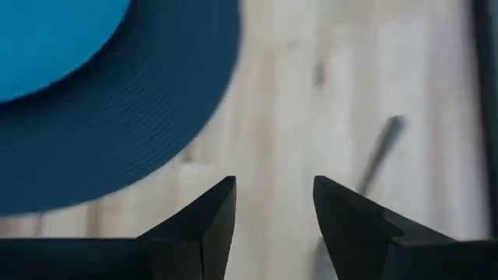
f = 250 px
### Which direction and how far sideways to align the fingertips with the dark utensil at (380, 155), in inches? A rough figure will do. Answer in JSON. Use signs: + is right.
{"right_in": 5}

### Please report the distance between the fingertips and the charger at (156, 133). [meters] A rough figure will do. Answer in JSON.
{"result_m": 0.15}

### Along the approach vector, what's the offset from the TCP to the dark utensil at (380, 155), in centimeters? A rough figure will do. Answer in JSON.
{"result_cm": 16}

